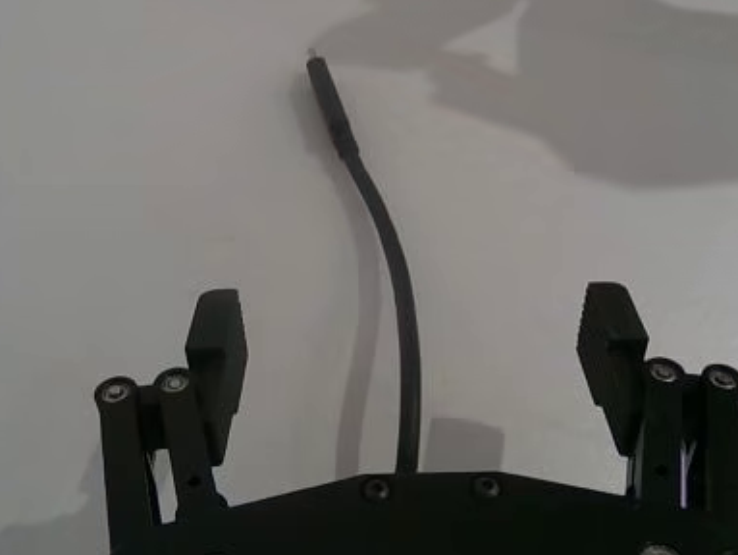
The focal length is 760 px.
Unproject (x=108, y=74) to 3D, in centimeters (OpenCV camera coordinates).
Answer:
(-9.0, -7.1, 26.4)

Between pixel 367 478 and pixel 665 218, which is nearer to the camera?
pixel 367 478

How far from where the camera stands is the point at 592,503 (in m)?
0.116

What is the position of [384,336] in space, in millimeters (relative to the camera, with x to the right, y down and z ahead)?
(4, 16, 213)

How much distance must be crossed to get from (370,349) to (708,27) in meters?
0.173

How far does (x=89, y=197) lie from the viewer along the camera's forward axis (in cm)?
24.0

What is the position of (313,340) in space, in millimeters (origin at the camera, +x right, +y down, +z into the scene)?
(-16, 18, 214)

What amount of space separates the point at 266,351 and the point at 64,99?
120mm

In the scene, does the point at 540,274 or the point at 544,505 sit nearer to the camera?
the point at 544,505

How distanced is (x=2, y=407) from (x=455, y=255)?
0.439ft

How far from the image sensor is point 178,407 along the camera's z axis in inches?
5.95

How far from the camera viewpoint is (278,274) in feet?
0.736

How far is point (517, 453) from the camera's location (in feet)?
0.640

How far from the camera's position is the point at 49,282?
0.743 feet

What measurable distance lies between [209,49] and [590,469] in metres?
0.188

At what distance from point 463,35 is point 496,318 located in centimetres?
11.2

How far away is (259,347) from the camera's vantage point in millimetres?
214

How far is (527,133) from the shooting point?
246 millimetres

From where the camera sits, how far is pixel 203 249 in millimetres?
229

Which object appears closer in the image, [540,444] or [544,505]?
[544,505]

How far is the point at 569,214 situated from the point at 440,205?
3.9cm
